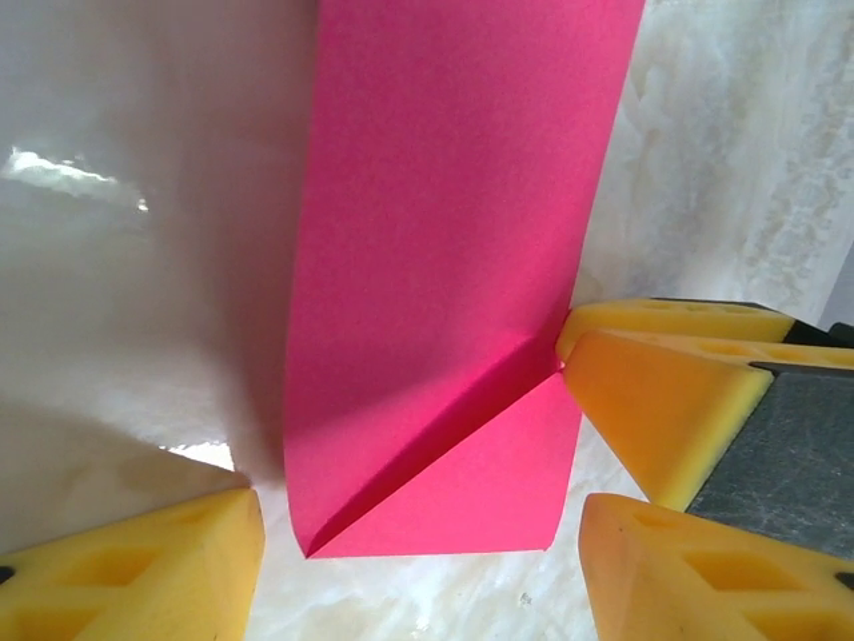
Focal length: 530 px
**How far ahead along the tool axis is the pink paper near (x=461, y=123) from the TCP, in centimeters?**
3.1 cm

**What lateral and vertical jog brings the TCP onto the line toward the pink paper, in centimeters?**
0.7 cm to the right, 6.3 cm up

